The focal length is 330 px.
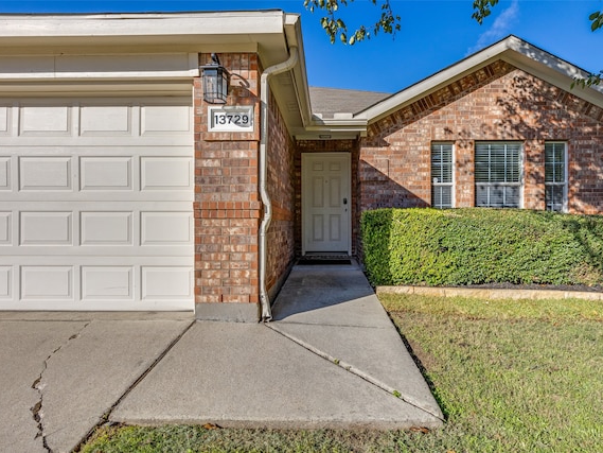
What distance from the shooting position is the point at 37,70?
3.43 m

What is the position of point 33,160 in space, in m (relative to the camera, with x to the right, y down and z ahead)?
(-2.88, -0.71, 3.69)

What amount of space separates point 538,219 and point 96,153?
5936 mm

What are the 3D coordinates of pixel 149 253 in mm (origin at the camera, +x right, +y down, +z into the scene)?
(-1630, 286, 3643)

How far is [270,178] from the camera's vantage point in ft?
13.4

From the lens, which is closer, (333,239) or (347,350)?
(347,350)

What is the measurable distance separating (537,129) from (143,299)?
7.29m

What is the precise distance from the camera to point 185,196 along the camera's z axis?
3616mm

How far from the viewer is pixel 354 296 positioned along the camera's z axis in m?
4.38

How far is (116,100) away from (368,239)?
3.94m

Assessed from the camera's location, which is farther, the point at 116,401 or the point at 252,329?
the point at 252,329

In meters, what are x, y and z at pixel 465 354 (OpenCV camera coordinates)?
(1.40, 1.09, 2.75)

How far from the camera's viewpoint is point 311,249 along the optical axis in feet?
25.1

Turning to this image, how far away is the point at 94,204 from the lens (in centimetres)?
367

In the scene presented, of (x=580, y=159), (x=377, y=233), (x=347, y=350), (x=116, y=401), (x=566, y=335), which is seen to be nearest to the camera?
(x=116, y=401)

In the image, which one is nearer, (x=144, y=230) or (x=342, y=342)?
(x=342, y=342)

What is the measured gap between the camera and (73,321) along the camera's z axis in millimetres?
3398

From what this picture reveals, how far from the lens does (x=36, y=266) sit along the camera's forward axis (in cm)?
372

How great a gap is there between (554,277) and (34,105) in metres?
6.98

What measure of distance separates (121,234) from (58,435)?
2204 mm

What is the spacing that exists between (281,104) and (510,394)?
4.52 m

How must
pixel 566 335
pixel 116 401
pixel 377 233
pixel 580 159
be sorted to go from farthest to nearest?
pixel 580 159, pixel 377 233, pixel 566 335, pixel 116 401

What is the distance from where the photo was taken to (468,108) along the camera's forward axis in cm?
635
